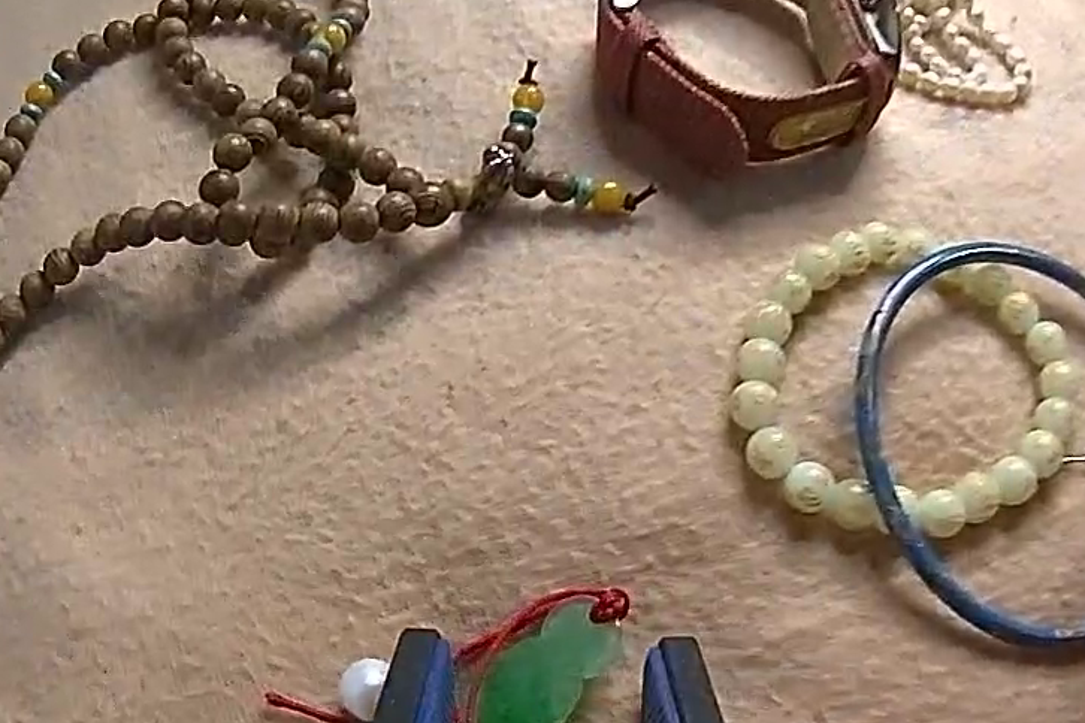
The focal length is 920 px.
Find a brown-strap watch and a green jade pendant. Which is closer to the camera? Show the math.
Brown-strap watch: at (722, 130), depth ≈ 15.2 cm
Green jade pendant: at (531, 689), depth ≈ 12.4 cm
Compare the depths: 12.4 < 15.2
Closer: green jade pendant
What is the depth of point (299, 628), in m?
0.128
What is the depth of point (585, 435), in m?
0.141
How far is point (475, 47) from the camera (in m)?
0.175
